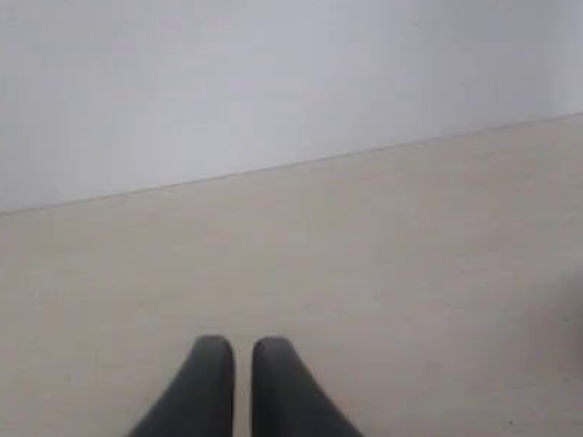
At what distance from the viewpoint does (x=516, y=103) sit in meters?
0.702

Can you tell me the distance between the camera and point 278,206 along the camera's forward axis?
63.7 centimetres

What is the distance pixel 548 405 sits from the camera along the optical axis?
0.387m

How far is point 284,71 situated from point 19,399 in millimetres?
359

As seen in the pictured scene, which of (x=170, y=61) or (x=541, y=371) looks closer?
(x=541, y=371)

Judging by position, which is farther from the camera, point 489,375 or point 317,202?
point 317,202

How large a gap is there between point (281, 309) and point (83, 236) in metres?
0.234

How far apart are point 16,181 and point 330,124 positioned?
30.1 cm

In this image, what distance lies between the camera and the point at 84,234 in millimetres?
640

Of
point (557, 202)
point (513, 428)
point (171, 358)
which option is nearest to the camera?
point (513, 428)

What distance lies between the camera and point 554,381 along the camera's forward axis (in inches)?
15.81

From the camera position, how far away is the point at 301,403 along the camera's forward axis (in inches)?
3.57

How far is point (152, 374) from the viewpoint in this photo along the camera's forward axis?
451mm

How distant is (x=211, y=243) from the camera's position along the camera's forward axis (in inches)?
23.29

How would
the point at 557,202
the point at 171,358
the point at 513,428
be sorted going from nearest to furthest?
the point at 513,428
the point at 171,358
the point at 557,202

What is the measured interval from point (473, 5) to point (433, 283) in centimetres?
27.9

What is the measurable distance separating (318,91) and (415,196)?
0.445ft

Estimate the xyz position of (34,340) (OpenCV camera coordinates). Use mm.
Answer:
(-181, 86, 503)

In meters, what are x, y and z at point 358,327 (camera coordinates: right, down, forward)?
(0.043, 0.070, 0.466)

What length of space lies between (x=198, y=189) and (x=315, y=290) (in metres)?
0.227

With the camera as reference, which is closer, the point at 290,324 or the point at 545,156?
the point at 290,324

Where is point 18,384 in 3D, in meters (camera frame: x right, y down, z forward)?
(-0.176, 0.107, 0.459)

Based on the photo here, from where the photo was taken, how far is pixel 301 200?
64.0cm
